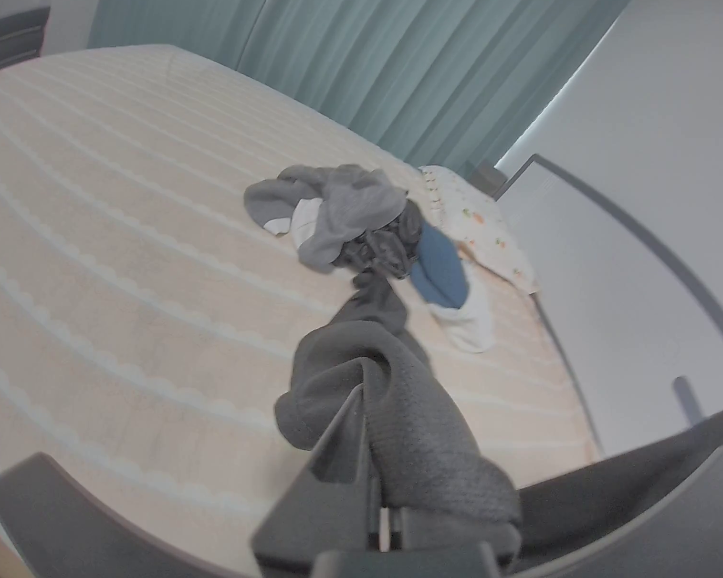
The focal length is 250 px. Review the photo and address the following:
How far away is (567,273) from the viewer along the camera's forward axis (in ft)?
2.167

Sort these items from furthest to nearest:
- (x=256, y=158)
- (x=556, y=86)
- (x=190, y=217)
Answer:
1. (x=556, y=86)
2. (x=256, y=158)
3. (x=190, y=217)

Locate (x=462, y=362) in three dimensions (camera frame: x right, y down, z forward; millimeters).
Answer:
(170, 129, 398)

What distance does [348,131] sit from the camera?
0.963m

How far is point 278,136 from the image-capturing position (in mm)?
576

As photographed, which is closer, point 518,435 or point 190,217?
point 190,217

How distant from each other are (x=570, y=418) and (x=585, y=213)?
68.3cm

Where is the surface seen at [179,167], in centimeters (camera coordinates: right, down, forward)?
(-30.7, -19.1, 32.7)

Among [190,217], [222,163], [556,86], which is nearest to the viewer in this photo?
[190,217]

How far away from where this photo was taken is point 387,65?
0.999m

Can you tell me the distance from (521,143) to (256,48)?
65.73 inches

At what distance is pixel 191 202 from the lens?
304 mm

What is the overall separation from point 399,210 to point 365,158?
20.50 inches

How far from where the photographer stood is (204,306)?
0.795 feet

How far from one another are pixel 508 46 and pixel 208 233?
1670 millimetres

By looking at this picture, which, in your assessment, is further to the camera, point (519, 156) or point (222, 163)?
point (519, 156)

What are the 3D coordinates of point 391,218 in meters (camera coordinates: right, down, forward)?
(0.052, -0.125, 0.422)

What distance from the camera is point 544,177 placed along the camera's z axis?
0.871 metres

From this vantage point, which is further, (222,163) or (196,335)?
(222,163)

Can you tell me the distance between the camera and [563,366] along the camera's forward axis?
1.839ft

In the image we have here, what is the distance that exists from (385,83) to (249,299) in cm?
140.6

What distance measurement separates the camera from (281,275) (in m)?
0.322

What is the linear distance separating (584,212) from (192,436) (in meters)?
1.113
